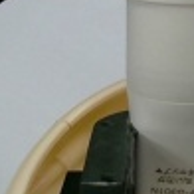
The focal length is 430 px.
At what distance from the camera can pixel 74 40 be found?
33.0 cm

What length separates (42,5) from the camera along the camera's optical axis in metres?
0.383

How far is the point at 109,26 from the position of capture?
0.329 meters

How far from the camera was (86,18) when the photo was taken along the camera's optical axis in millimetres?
347

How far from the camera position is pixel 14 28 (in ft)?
1.208

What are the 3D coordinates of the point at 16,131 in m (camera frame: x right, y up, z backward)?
(-0.050, -0.022, -0.279)

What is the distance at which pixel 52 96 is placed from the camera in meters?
0.293

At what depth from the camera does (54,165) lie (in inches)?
4.29

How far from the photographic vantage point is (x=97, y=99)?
116 millimetres

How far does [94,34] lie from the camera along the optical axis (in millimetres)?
328
